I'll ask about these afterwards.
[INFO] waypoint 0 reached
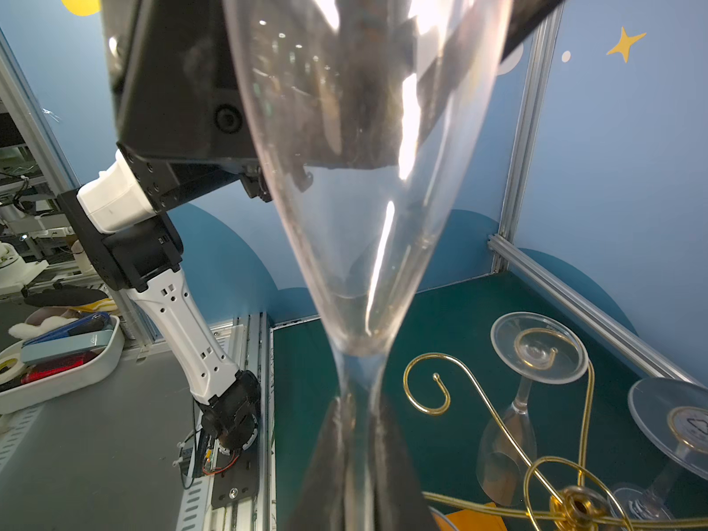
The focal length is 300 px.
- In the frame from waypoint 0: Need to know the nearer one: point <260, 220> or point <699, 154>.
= point <699, 154>
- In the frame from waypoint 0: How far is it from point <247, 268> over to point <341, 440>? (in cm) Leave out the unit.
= 74.4
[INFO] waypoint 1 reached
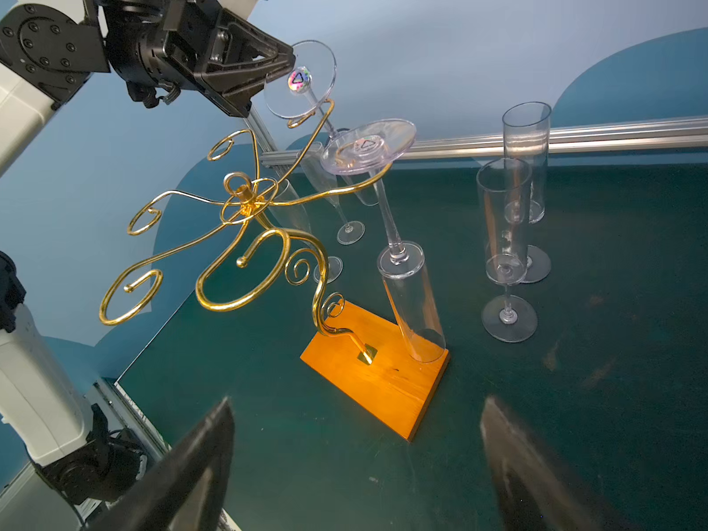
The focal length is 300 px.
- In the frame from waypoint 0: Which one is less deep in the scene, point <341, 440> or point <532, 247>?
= point <341, 440>
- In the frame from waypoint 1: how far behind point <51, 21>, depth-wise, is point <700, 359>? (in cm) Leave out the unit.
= 10.1
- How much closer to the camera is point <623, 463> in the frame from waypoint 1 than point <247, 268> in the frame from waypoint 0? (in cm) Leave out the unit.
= 45.4
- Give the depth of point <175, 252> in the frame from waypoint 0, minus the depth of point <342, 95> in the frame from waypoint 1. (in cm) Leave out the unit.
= -29.2
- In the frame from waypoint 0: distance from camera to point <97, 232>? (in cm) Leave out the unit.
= 34.0
